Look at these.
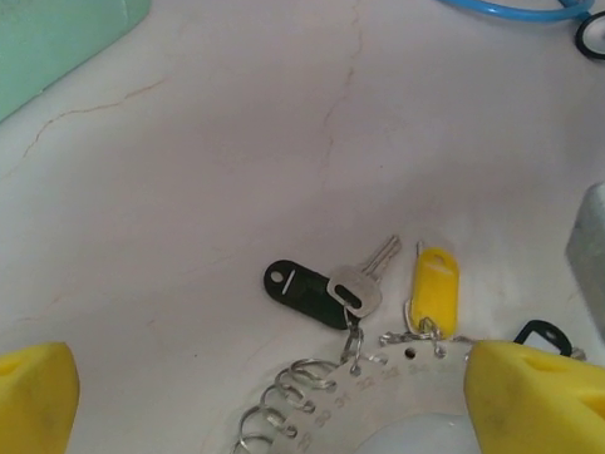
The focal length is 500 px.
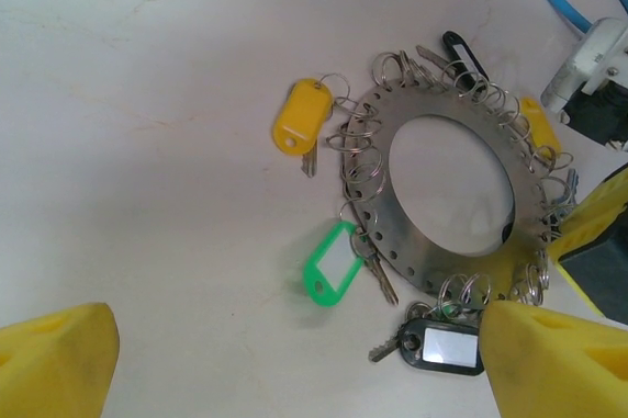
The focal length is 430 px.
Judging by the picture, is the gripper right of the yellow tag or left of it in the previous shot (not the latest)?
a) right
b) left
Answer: b) left
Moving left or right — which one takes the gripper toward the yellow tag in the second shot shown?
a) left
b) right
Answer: b) right
